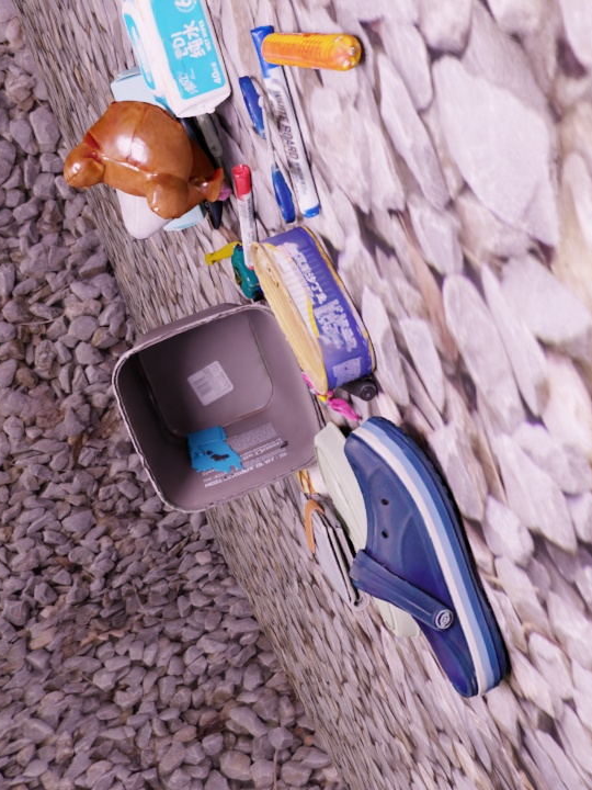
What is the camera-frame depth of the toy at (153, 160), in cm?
97.1
